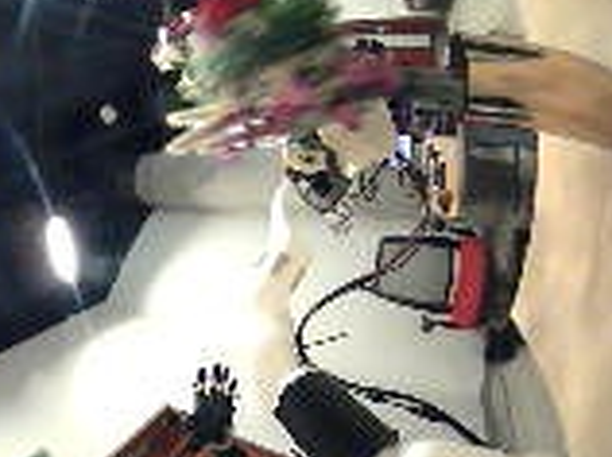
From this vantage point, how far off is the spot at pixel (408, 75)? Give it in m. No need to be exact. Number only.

0.29

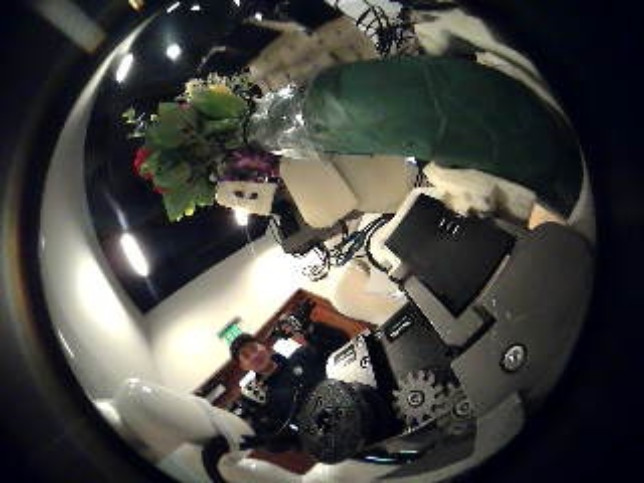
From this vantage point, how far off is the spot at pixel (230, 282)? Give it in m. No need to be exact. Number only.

2.62

